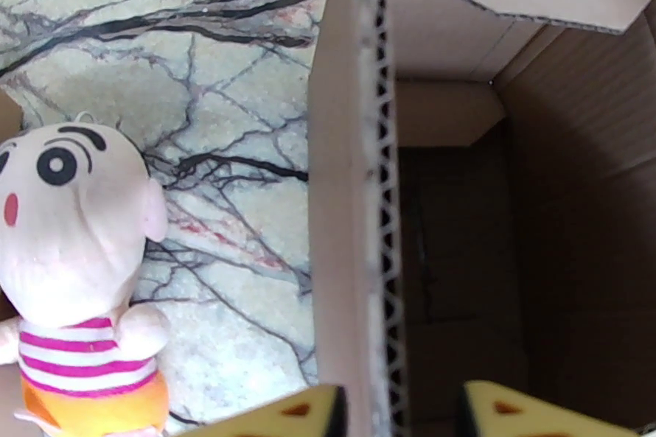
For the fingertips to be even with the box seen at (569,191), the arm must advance 16.4 cm.
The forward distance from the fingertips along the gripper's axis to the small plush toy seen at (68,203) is 9.3 cm.
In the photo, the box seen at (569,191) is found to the right of the gripper.
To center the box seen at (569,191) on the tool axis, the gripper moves 10.6 cm right and 5.5 cm down.
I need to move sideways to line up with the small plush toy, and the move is 13.7 cm left.
